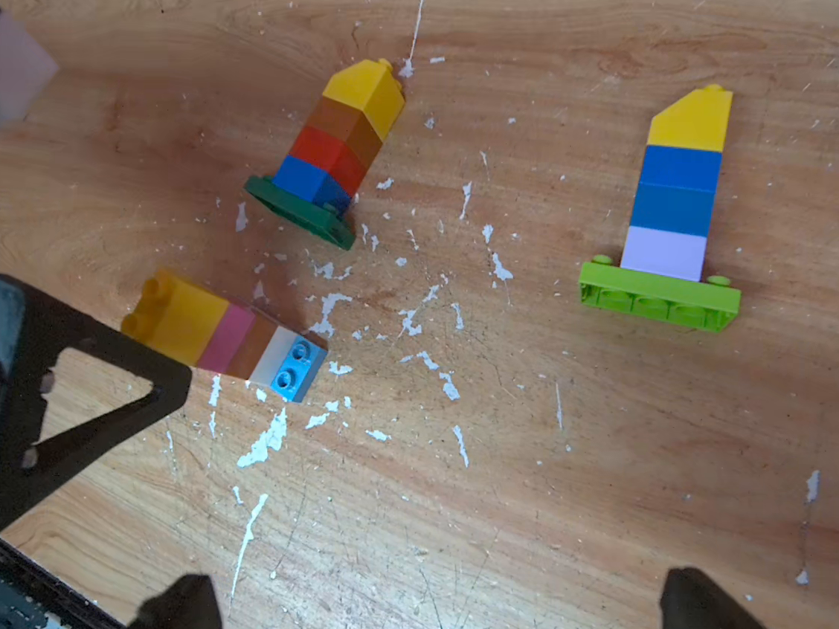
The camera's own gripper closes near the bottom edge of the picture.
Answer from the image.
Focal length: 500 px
<question>Is the yellow lego brick located at (689, 127) at a distance of less than 4 in from the tips of the gripper fingers? Write 1 for yes and 0 for no.</question>
<answer>0</answer>
